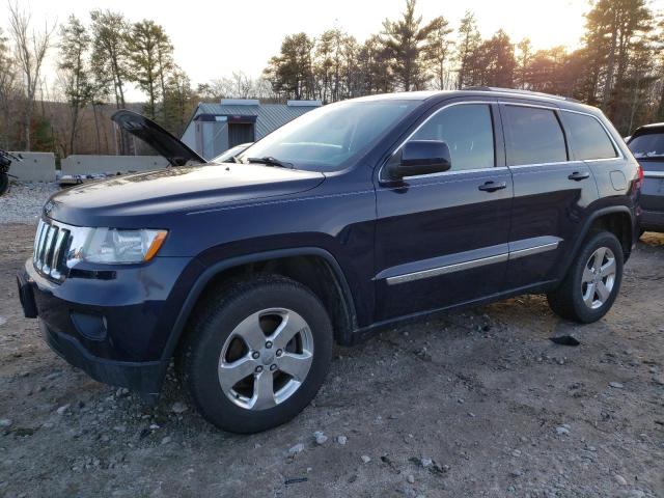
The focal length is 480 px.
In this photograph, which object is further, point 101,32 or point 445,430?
point 101,32

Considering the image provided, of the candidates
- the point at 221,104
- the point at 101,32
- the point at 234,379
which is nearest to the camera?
the point at 234,379

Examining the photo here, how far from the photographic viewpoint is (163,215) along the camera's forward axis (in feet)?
7.29

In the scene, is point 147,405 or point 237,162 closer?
point 147,405

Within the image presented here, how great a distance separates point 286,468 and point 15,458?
1.36 meters

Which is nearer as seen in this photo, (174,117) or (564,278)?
(564,278)

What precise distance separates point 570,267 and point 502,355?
101 centimetres

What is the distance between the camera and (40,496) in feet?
7.07

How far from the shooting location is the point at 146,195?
2.41m

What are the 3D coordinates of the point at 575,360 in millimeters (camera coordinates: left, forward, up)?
(-1798, 3566, -824)

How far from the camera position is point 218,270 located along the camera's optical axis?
231 cm

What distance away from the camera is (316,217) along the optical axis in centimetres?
257

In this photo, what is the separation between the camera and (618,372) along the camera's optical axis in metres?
3.38

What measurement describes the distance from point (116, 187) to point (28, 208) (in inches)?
435

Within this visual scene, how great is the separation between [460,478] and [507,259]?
1.67 m

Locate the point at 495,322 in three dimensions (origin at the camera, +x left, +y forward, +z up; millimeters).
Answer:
(-1446, 4270, -647)

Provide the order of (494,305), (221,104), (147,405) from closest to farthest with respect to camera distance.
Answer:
(147,405), (494,305), (221,104)

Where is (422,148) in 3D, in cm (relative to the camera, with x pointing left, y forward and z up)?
(-52, 276, 57)

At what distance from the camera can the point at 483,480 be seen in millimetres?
2283

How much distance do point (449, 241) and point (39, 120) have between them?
4433 cm

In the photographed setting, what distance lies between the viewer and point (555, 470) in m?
2.36

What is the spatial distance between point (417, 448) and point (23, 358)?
283cm

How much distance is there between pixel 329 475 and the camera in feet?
7.59
